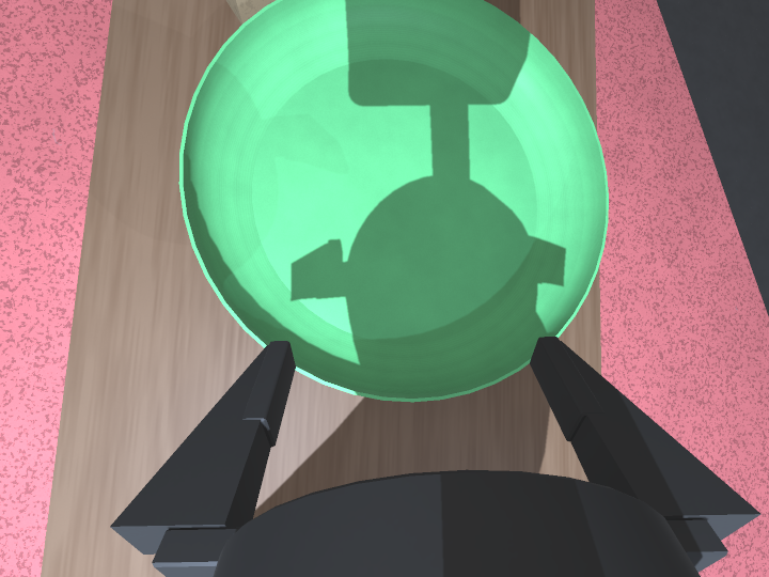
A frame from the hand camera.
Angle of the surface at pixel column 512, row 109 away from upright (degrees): 65
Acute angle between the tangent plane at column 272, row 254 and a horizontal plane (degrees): 1
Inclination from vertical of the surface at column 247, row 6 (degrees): 0
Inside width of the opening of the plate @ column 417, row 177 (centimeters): 24.1
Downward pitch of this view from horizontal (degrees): 79
